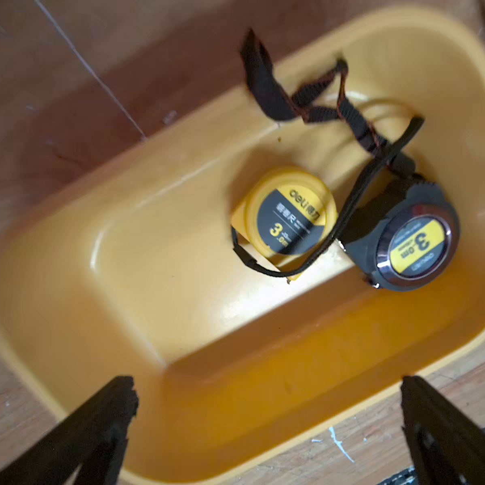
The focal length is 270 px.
### How far do the fingertips need to slide left or right to match up with the tray at pixel (165, 302)?
6.9 centimetres left

### How far does the hand have to reach forward to get level with the tray at pixel (165, 302)?
9.2 centimetres

